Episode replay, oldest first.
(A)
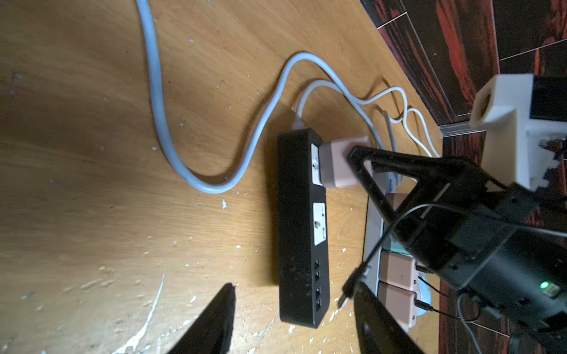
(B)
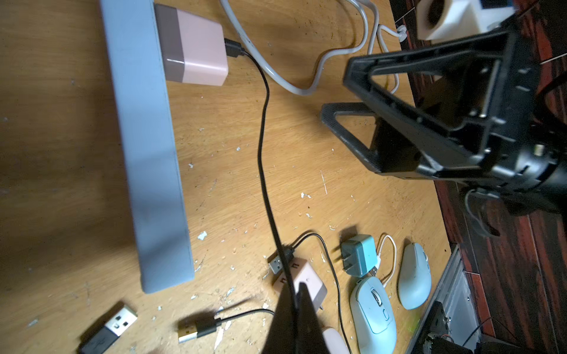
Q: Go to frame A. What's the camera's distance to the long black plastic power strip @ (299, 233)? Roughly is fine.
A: 7in.
